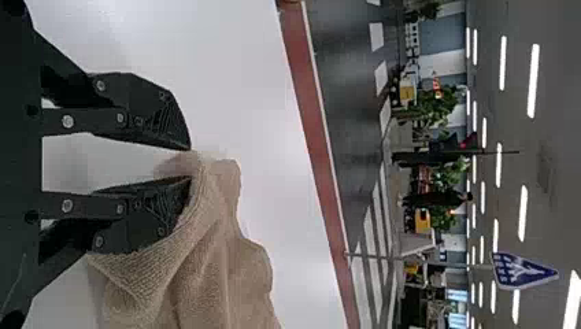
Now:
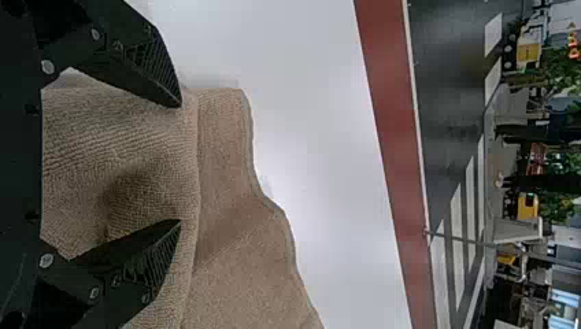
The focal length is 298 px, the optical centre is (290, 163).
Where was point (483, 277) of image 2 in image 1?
[396, 289]
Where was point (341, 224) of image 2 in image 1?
[295, 254]
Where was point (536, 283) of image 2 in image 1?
[436, 286]
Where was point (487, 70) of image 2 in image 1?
[380, 107]
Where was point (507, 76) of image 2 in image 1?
[395, 111]
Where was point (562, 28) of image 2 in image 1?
[428, 74]
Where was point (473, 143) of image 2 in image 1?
[376, 169]
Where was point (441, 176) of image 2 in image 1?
[354, 201]
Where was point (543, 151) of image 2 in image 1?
[428, 172]
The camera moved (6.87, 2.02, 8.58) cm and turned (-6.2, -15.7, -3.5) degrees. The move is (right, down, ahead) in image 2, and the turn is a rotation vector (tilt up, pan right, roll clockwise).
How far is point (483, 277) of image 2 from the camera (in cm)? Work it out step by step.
Same point in image 1: (396, 289)
Lens distortion: small
Corrected for the turn = (396, 289) rotated by (6.2, 15.7, 3.5) degrees = (485, 277)
Parallax in x = 485 - 483 = 2 px, too small to triangulate
Depth ~ 656.7 cm
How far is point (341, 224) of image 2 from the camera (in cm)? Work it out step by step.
Same point in image 1: (295, 254)
Lens distortion: small
Corrected for the turn = (295, 254) rotated by (6.2, 15.7, 3.5) degrees = (373, 225)
Parallax in x = 373 - 341 = 32 px
Pixels from centre = 373 - 290 = 83 px
Depth = (focal length * move right - pixels from centre * move ahead) / parallax = (298 * 6.87 - 83 * 8.58) / 32 = (2047.26 - 712.14) / 32 = 1335.12 / 32 = 41.7 cm
